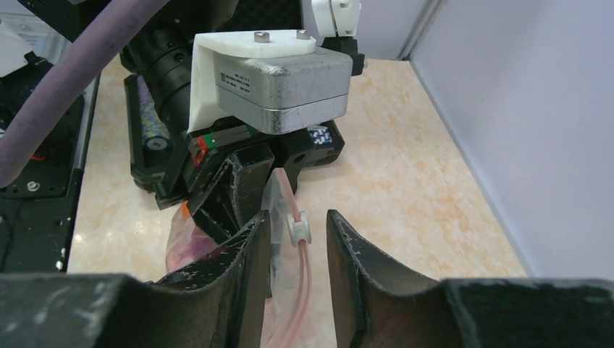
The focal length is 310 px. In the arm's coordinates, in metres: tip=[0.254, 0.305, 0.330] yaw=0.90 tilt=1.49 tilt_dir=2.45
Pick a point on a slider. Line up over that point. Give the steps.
Slider: at (299, 227)
Spot straight below the gripper: (293, 229)
Gap right in the image ≈ 0.003 m
Gap up in the image ≈ 0.001 m
Image right, in the arm's axes = (cos(yaw), sin(yaw)) = (cos(0.90), sin(0.90)) = (0.622, 0.783)
Image up, in the arm's axes = (-sin(yaw), cos(yaw)) = (-0.783, 0.622)
Move = gap right · image right + gap up · image up = 0.003 · (0.622, 0.783) + 0.001 · (-0.783, 0.622) = (0.001, 0.003) m
Target = tip + move = (0.254, 0.305) + (0.001, 0.003) = (0.255, 0.308) m
Distance to move = √(0.001² + 0.003²) = 0.003 m
Lined up before moving (within 0.02 m)? 0.003 < 0.02, so yes
